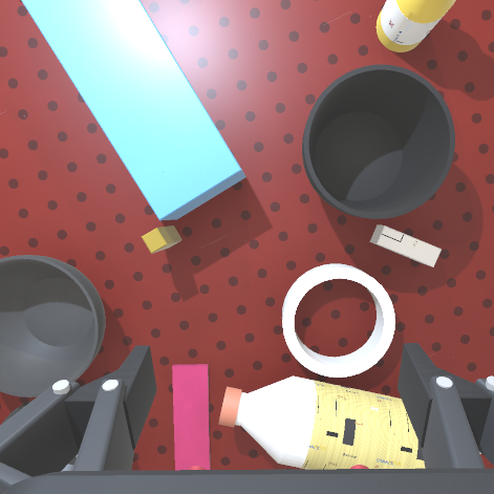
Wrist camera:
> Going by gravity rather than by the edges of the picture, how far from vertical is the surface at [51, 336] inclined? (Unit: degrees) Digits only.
90
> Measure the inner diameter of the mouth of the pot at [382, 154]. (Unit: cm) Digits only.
10
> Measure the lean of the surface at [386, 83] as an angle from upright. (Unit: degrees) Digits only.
4
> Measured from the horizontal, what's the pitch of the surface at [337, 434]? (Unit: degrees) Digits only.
19
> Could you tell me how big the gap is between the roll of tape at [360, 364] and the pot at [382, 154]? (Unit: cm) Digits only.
5
